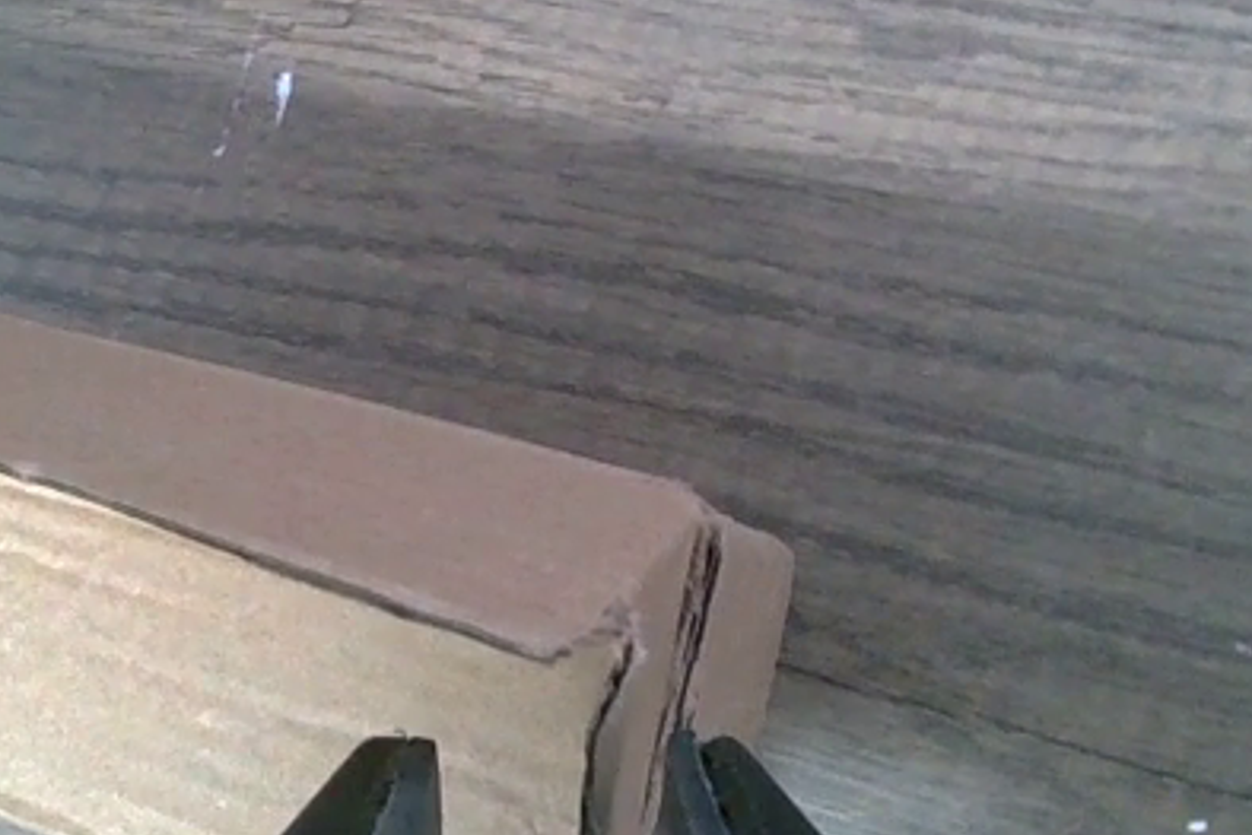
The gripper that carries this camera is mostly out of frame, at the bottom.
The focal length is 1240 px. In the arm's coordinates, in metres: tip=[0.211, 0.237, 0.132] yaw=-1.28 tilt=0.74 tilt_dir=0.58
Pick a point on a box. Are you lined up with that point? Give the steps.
Box: pixel (100, 588)
Going straight down, the gripper lands at: (585, 800)
Offset right in the image ≈ -0.052 m
Offset up in the image ≈ 0.019 m
Image right, in the arm's axes = (cos(yaw), sin(yaw)) = (cos(-1.28), sin(-1.28)) = (0.287, -0.958)
Image up, in the arm's axes = (-sin(yaw), cos(yaw)) = (0.958, 0.287)
Move = offset right × image right + offset up × image up = -0.052 × (0.287, -0.958) + 0.019 × (0.958, 0.287) = (0.003, 0.055) m
New position = tip + move = (0.211, 0.237) + (0.003, 0.055) = (0.214, 0.292) m
Distance to move = √(0.003² + 0.055²) = 0.055 m
Lined up (within 0.02 m)? 0.055 ≥ 0.02, so no
